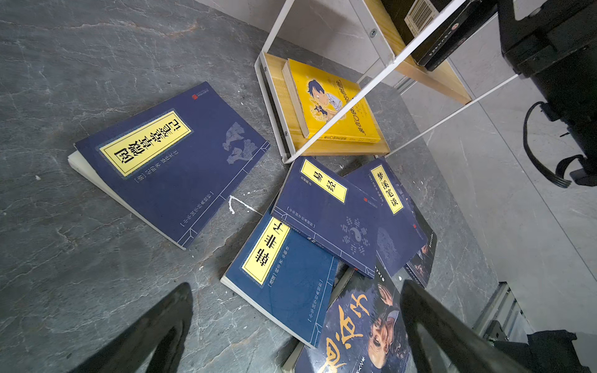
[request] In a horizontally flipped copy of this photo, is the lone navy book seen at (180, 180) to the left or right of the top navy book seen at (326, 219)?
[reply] right
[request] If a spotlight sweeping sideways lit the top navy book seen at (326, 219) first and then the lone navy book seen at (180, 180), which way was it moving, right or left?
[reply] left
